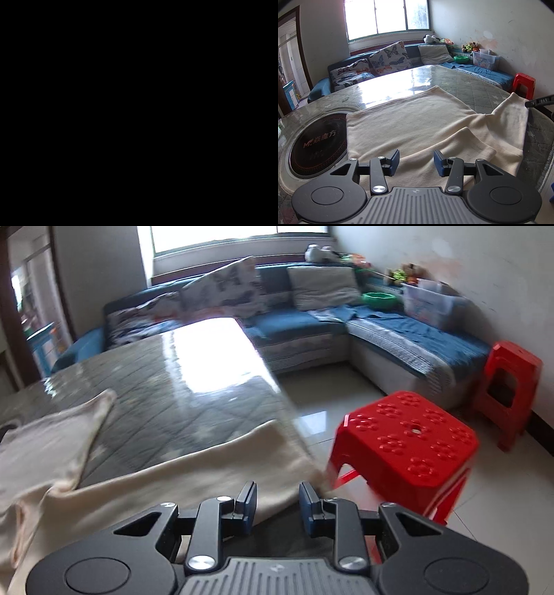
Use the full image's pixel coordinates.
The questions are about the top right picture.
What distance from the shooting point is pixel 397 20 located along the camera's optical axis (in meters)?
2.244

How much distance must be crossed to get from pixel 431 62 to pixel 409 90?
185.9 centimetres

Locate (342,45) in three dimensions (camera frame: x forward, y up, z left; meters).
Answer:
(1.506, 1.217, 1.187)

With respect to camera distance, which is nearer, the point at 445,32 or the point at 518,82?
the point at 518,82

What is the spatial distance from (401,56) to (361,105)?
1791 millimetres

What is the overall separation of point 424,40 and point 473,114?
247.5cm

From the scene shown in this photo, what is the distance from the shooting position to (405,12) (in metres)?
2.176

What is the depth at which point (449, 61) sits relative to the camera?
2.040m

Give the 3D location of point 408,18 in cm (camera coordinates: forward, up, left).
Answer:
(230.8, 247.8, 20.3)

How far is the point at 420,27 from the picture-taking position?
256.0 centimetres

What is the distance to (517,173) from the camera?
152 millimetres

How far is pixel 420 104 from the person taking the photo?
33.2 centimetres

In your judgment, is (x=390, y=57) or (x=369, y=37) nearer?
(x=390, y=57)

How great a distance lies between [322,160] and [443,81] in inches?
18.35

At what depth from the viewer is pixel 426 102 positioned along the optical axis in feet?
1.104

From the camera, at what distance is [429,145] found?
22.0cm
